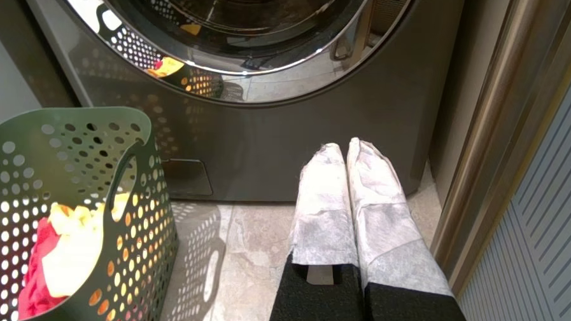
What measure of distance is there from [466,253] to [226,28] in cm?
46.3

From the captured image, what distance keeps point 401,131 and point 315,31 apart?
0.840ft

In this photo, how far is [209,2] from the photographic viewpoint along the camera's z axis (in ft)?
2.023

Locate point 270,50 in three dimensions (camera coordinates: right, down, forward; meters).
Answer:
(-0.021, -0.173, 0.663)

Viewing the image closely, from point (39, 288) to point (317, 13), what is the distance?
23.44 inches

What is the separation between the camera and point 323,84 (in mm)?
684

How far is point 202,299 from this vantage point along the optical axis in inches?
31.29

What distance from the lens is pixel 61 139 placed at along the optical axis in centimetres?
76.1

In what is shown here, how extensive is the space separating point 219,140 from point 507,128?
56.7 centimetres

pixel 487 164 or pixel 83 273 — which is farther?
pixel 83 273

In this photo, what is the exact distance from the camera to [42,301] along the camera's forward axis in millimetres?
668

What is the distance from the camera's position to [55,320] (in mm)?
485

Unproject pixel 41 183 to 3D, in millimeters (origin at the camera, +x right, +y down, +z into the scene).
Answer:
(-440, 42, 782)

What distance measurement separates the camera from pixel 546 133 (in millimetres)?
311

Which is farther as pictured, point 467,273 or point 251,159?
point 251,159

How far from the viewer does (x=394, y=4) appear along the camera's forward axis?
1.922 feet

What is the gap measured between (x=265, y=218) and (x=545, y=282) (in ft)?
2.155

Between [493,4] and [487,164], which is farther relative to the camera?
[493,4]

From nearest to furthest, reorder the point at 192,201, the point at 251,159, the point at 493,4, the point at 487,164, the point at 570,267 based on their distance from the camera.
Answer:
the point at 570,267
the point at 487,164
the point at 493,4
the point at 251,159
the point at 192,201

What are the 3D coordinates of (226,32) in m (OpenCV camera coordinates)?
(-0.087, -0.197, 0.650)

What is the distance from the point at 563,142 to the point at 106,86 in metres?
0.701

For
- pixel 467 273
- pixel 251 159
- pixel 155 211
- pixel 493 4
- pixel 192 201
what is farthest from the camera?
pixel 192 201

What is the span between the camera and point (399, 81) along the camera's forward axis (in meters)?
0.684
